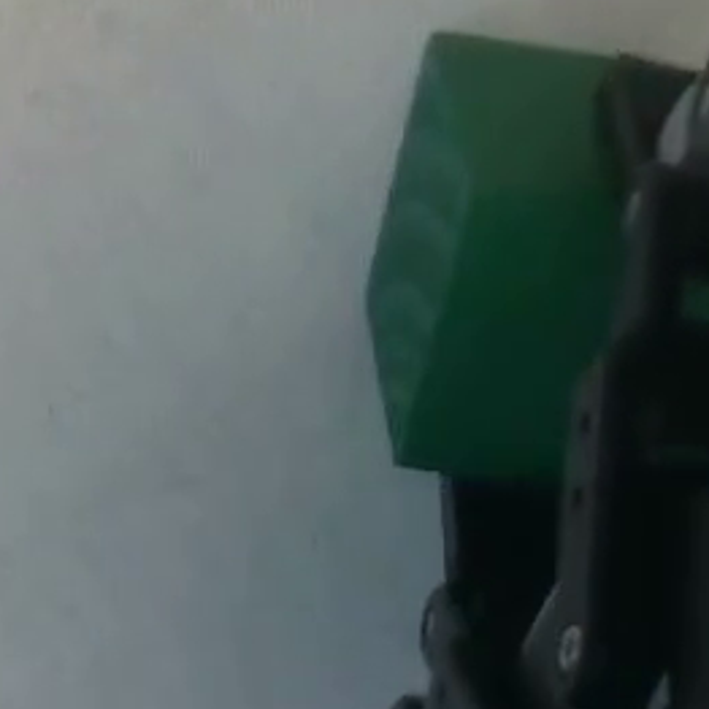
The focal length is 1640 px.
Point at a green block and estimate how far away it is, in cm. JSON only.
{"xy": [499, 242], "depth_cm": 22.7}
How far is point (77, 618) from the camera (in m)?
0.33
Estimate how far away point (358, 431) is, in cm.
30.4
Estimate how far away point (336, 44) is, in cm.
25.6
